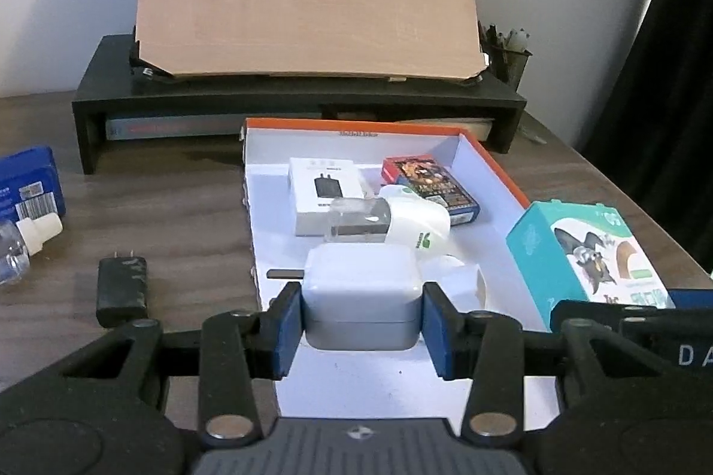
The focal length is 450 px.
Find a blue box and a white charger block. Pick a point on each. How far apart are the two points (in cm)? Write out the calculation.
Blue box: at (569, 251), depth ≈ 18.3 cm
White charger block: at (360, 289), depth ≈ 13.7 cm
Gap in the image plane ≈ 9.3 cm
Depth gap = 18.3 - 13.7 = 4.6 cm
Straight-line distance = sqrt(gap in the image plane^2 + depth gap^2) = sqrt(9.3^2 + 4.6^2) = 10.4 cm
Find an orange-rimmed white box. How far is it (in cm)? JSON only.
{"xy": [327, 383], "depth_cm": 24.9}
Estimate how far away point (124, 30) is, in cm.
48.6
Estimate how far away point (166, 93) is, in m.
0.353
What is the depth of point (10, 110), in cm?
42.5
